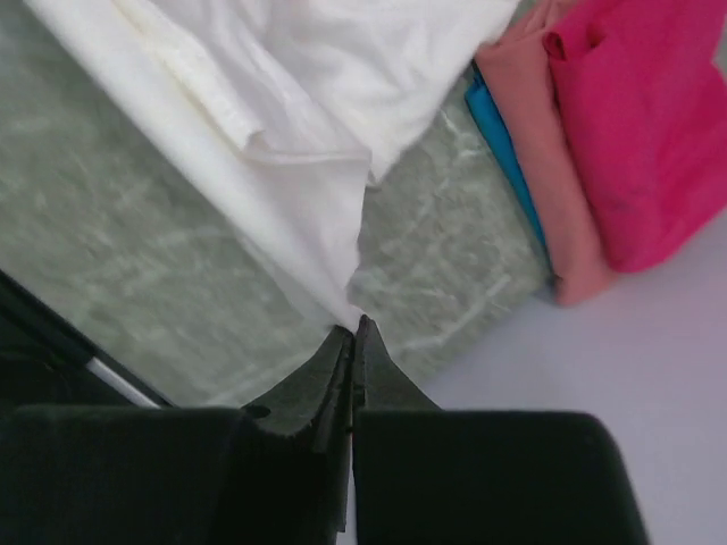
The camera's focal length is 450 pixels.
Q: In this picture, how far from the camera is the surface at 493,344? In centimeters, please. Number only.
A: 48.1
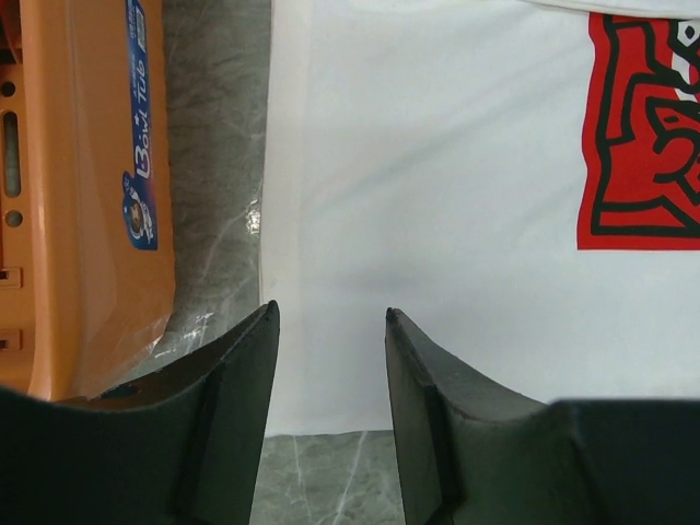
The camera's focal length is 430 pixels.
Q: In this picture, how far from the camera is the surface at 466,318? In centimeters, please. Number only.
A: 29.3
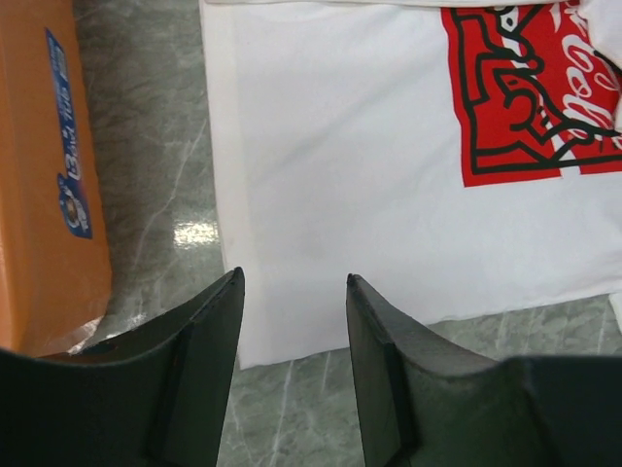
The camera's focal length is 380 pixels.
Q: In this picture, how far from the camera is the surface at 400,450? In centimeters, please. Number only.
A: 7.0
